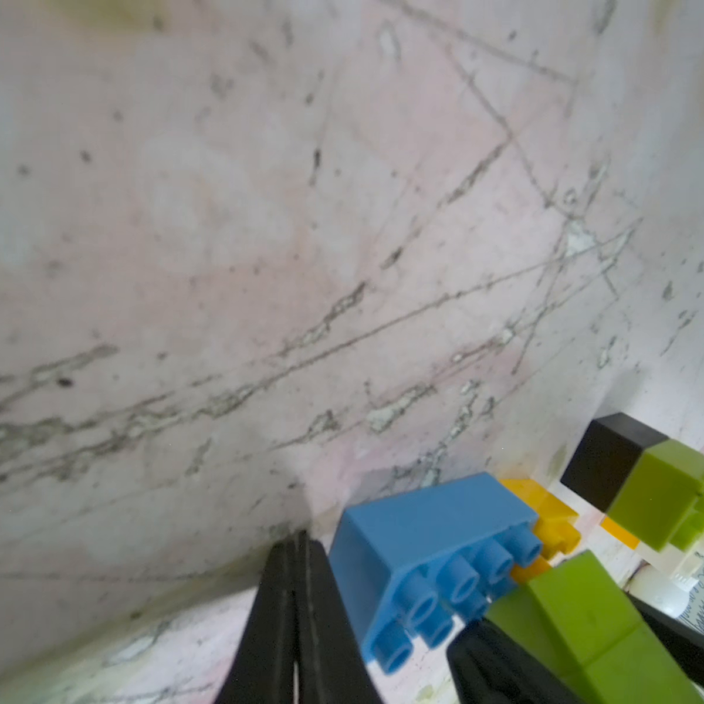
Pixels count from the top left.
Input: to get to the blue brick, which way does the gripper go and how far on each axis
(Unit: cm) Format: JSON Count left and up and forward as positive.
Output: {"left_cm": -3.0, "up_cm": 0.5, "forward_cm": -0.1}
